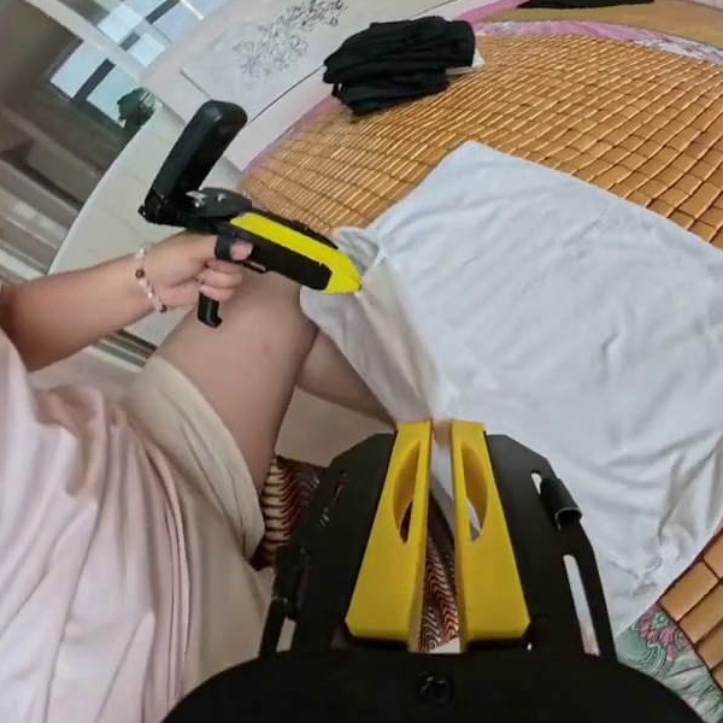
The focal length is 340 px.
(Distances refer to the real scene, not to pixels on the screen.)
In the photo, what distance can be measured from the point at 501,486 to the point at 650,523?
150 millimetres

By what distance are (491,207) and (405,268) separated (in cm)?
10.6

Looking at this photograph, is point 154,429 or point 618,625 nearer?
point 618,625

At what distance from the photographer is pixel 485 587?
5.4 centimetres

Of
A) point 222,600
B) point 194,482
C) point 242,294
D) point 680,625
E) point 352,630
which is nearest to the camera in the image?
point 352,630

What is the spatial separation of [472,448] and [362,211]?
0.411 m

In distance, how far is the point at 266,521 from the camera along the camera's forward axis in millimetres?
341

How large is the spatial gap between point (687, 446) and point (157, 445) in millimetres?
410

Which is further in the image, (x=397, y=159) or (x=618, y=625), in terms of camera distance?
(x=397, y=159)

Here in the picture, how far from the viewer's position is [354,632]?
0.051 m

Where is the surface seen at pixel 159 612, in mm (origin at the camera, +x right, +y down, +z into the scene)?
(-148, 155, 168)

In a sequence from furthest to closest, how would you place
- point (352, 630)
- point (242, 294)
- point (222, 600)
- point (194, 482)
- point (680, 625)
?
point (242, 294)
point (194, 482)
point (222, 600)
point (680, 625)
point (352, 630)

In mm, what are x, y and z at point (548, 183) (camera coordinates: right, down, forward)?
(176, -189, 285)

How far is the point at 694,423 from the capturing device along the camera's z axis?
0.443 ft

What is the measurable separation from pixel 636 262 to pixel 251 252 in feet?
0.964

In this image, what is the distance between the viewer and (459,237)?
0.309m

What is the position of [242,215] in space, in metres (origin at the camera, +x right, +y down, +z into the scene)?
(-0.096, -0.116, 0.254)

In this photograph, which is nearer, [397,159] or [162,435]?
[162,435]

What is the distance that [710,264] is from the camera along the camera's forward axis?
0.162m

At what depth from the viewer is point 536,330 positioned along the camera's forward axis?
8.90 inches

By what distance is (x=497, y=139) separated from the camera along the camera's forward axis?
1.210ft

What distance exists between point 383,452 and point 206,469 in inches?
10.29

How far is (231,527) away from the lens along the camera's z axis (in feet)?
0.951
